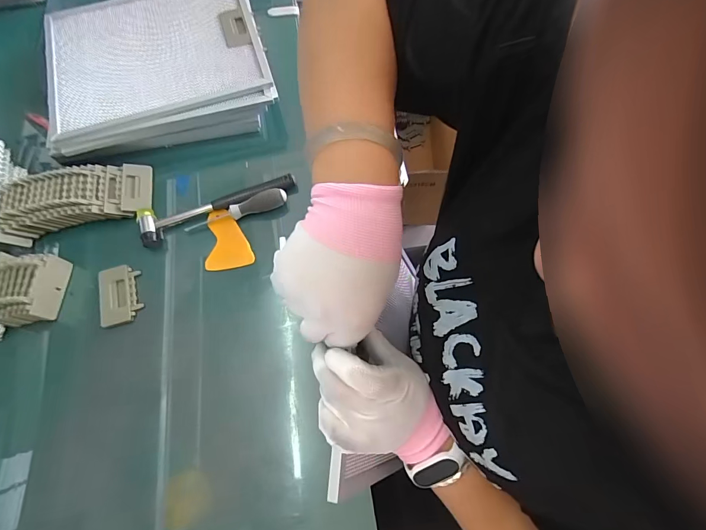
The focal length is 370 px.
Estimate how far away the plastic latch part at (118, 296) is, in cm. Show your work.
Opposite edges: (122, 264), (121, 324)
Physical span ≈ 8.5 cm
Span in pixels = sqrt((122 - 121)^2 + (324 - 264)^2) = 60 px
Depth = focal length * physical span / span in pixels = 370 * 8.5 / 60 = 52.4 cm
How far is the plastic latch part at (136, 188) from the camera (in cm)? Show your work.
Opposite edges: (137, 164), (136, 212)
Physical span ≈ 7.6 cm
Span in pixels = sqrt((137 - 136)^2 + (212 - 164)^2) = 48 px
Depth = focal length * physical span / span in pixels = 370 * 7.6 / 48 = 58.6 cm
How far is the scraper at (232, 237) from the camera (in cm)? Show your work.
Opposite edges: (225, 210), (225, 270)
Physical span ≈ 9.2 cm
Span in pixels = 270 - 210 = 60 px
Depth = focal length * physical span / span in pixels = 370 * 9.2 / 60 = 56.7 cm
